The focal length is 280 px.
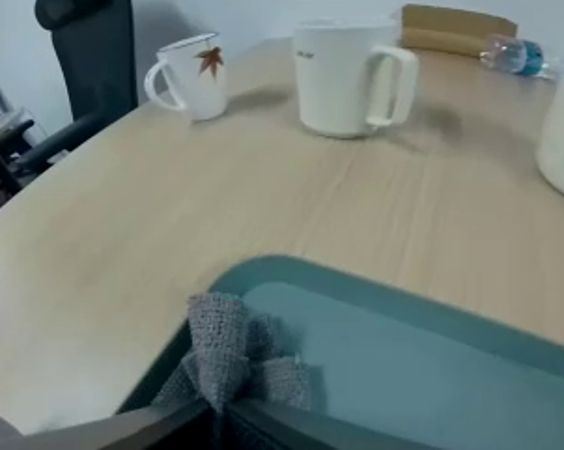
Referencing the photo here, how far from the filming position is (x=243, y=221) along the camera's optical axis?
0.194 meters

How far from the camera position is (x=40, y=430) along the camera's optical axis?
0.087 metres

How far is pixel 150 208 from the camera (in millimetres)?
216

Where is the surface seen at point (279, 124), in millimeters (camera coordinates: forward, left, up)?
(303, 1, 110)

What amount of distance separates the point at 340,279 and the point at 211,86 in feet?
0.901

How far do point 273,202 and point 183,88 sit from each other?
198 mm

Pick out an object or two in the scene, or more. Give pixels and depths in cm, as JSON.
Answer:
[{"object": "bunched grey knitted cloth", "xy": [225, 344], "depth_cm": 10.5}]

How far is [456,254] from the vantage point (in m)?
0.160

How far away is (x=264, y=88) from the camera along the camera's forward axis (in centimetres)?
40.3

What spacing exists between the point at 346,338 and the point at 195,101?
30.2cm

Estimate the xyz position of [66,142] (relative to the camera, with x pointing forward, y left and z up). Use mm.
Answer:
(504, 469, 202)

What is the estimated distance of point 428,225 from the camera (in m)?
0.180

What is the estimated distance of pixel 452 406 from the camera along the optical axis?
10.0 cm

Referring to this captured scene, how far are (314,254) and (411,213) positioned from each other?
0.249 ft

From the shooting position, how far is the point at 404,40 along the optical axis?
0.533 meters

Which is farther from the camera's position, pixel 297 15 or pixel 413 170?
pixel 297 15

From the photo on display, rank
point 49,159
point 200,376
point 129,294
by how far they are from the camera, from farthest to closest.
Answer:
point 49,159, point 129,294, point 200,376

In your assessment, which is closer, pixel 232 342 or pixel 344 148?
pixel 232 342
